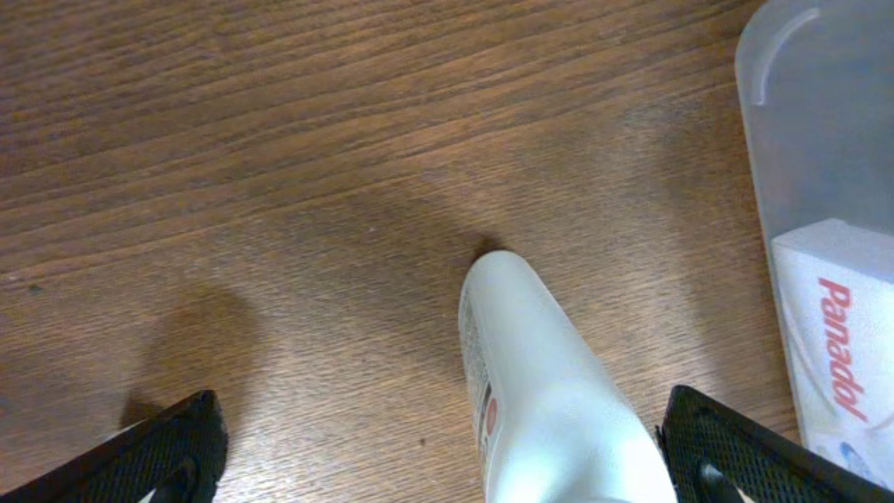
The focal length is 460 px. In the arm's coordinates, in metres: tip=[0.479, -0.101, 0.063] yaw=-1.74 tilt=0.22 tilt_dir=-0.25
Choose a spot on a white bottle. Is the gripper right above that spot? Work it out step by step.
White bottle: pixel (566, 446)
Spot straight below the gripper: (444, 302)
Offset right in the picture ≈ 0.017 m
Offset up in the picture ≈ 0.012 m (measured parallel to the ground, though from here the point appears below the landing spot)
Picture right, in the arm's axes = (cos(yaw), sin(yaw)) = (cos(-1.74), sin(-1.74)) = (-0.168, -0.986)
Picture up, in the arm's axes = (-sin(yaw), cos(yaw)) = (0.986, -0.168)
Move = offset right * picture right + offset up * picture up = 0.017 * (-0.168, -0.986) + 0.012 * (0.986, -0.168) = (0.009, -0.019) m
New position = tip + move = (0.479, -0.101) + (0.009, -0.019) = (0.488, -0.120) m
Distance to move = sqrt(0.009^2 + (-0.019)^2) = 0.021 m
Lined up (within 0.02 m)? 0.021 >= 0.02, so no
